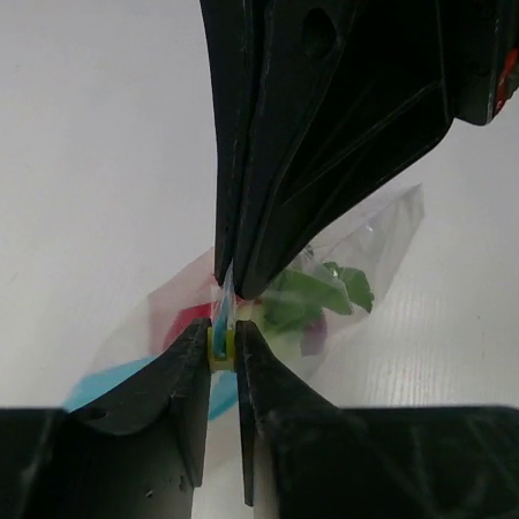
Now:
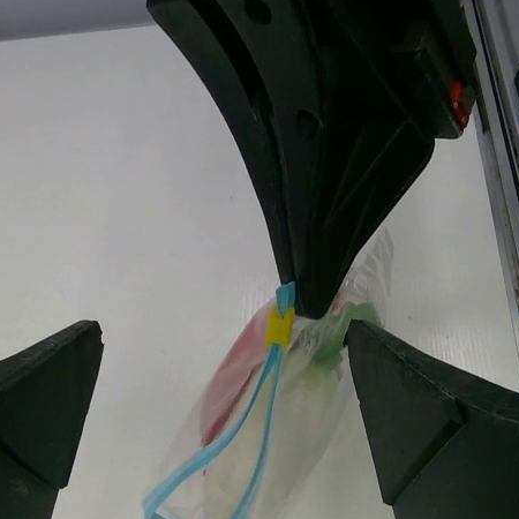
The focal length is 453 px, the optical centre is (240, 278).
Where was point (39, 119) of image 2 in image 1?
[95, 40]
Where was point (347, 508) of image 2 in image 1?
hidden
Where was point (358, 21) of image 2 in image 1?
moved
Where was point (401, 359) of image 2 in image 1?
on the gripper
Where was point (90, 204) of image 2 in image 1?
[143, 140]
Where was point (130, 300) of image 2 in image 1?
[179, 248]
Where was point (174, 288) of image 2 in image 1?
hidden
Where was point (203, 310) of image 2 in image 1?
hidden
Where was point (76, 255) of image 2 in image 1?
[123, 190]
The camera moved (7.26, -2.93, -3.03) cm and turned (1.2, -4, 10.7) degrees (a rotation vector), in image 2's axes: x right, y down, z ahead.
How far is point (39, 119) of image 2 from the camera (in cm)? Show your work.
Same point in image 1: (95, 40)
Lens distortion: small
With the camera's turn undone = (95, 40) rotated by (-1.2, 4, -10.7) degrees = (91, 84)
Shift in x = 91 − 39 = 52 px
Pixels from centre = 91 − 240 = -149 px
Depth = (focal length × move right − pixels from centre × move ahead) ÷ shift = (453 × 7.26 − (-149) × (-3.03)) ÷ 52 = (3288.78 − 451.47) ÷ 52 = 2837.31 ÷ 52 = 54.6 cm
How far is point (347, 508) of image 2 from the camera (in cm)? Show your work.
Same point in image 1: hidden, so can't triangulate
Depth by eye ≈ 31.4 cm
